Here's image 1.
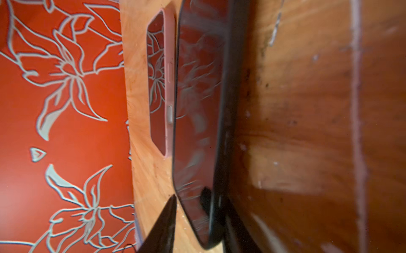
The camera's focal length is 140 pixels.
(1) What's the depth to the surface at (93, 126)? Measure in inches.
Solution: It's about 19.7 in away.
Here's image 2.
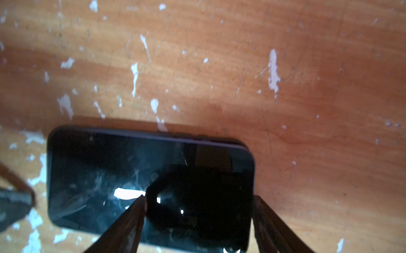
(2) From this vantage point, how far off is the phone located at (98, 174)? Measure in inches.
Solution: Close to 4.1 in.
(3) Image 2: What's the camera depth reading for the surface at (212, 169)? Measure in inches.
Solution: About 3.8 in.
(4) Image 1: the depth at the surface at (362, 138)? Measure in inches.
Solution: The camera is 1.7 in from the surface at (362, 138).
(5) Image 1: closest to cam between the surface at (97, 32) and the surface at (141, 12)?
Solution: That's the surface at (141, 12).
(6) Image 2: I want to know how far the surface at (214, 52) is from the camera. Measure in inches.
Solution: The depth is 4.1 in.
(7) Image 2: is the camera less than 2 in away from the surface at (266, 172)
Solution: No.
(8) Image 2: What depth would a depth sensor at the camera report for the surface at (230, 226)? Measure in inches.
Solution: The depth is 4.0 in.
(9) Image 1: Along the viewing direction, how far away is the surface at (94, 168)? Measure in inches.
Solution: Approximately 20.4 in.
